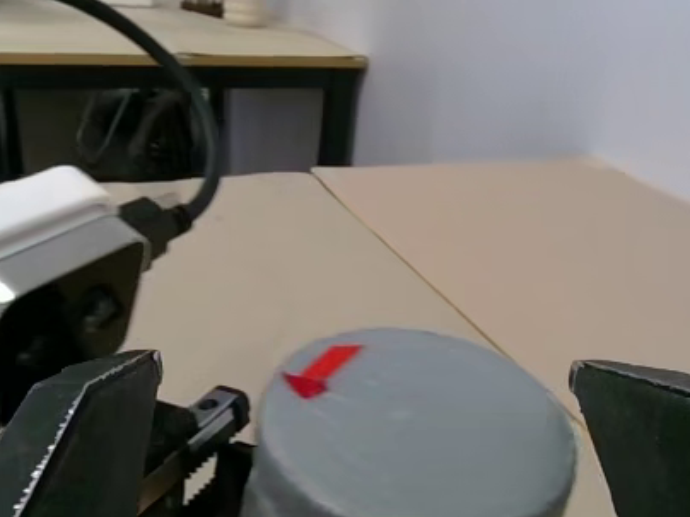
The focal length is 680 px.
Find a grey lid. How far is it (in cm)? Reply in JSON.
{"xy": [427, 468], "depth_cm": 9.5}
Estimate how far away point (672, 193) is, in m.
0.761
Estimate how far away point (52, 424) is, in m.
0.070
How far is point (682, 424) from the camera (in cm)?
7.6
